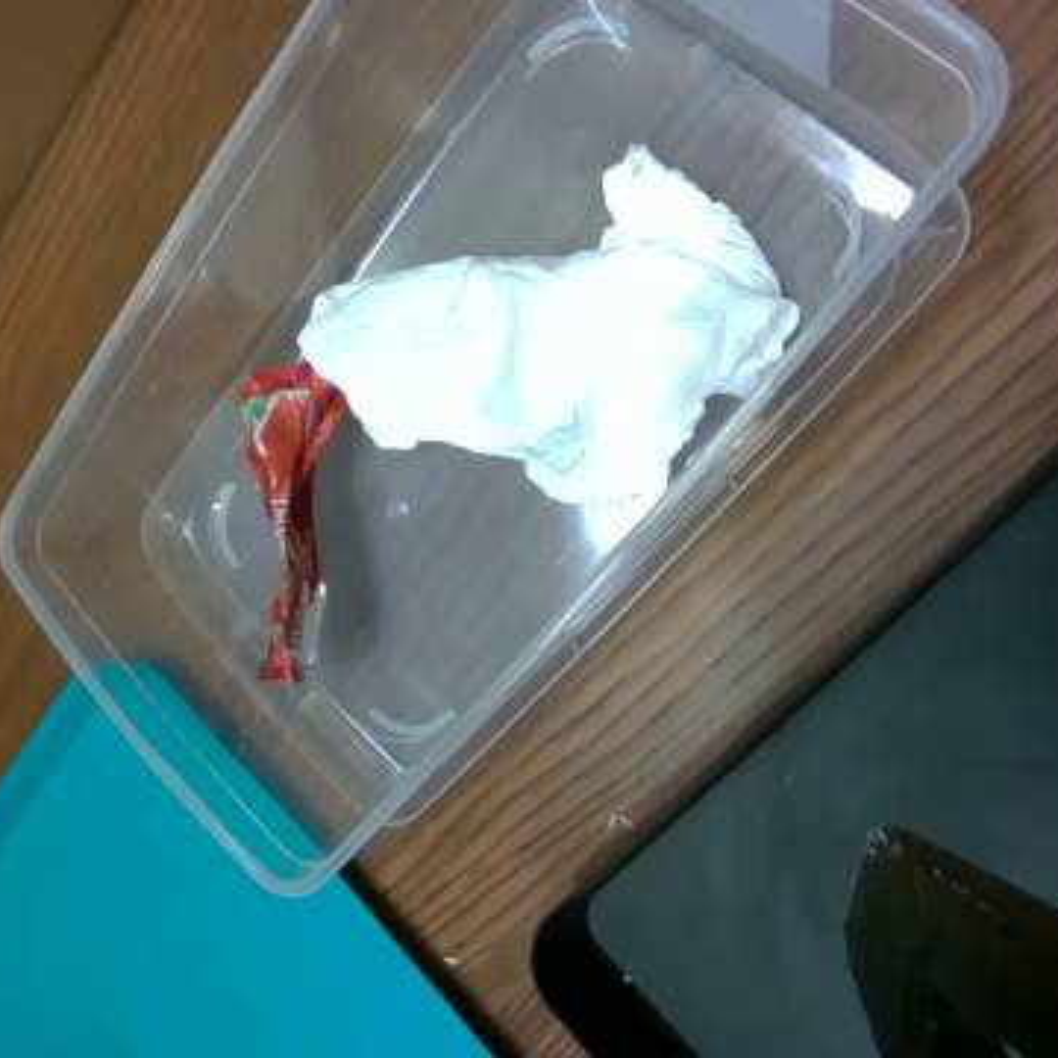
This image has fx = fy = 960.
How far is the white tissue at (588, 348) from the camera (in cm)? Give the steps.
True span ≈ 15.9 cm
Opposite edges: (379, 446), (768, 265)
Apparent span = √((768 − 379)² + (446 − 265)²) = 429 px
Distance = focal length × true span / apparent span = 960 × 15.9 / 429 = 35.6 cm
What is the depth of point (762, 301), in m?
0.302
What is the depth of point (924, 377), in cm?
32.0
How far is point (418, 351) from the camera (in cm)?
36.6
